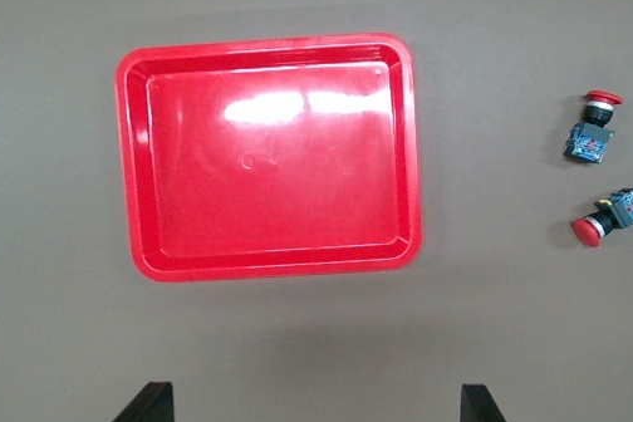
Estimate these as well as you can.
Please tell me if, in the camera image, the end effector must shift up or down to be aimed at the red tray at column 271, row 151. up
For the red tray, what's the left/right correction for the gripper (millimetres)? Count left as positive. +81
How far ahead of the fingertips is the red tray, measured along the gripper's pointing direction (millimetres)? 415
